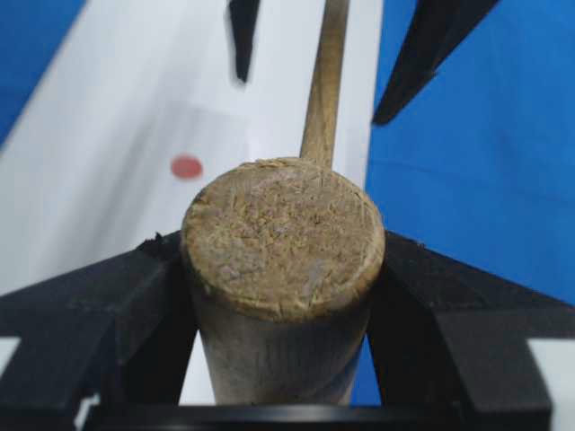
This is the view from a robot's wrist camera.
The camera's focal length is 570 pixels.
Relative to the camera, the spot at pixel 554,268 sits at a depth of 36.2 centimetres.
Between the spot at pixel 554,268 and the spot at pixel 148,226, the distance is 25.4 centimetres.
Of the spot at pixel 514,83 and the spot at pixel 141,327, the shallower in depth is the spot at pixel 141,327.
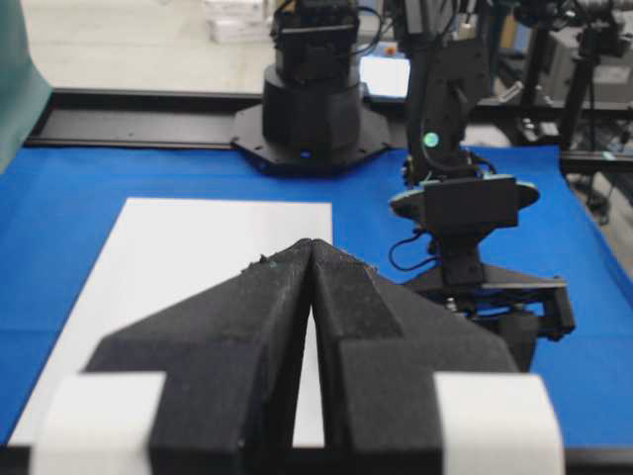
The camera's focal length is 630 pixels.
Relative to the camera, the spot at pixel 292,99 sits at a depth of 69.9 centimetres.
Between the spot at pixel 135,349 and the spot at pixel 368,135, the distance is 74.0 centimetres.
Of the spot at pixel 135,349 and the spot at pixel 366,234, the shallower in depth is the spot at pixel 135,349.
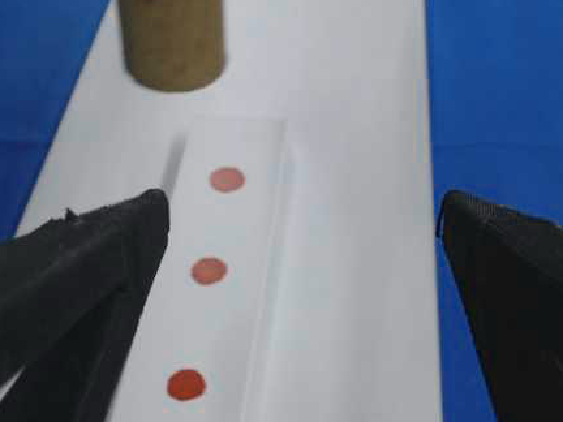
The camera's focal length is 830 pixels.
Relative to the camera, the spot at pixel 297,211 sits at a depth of 43.5 centimetres.
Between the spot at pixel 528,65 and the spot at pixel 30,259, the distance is 44.3 centimetres.
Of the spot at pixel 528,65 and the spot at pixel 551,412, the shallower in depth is the spot at pixel 551,412.
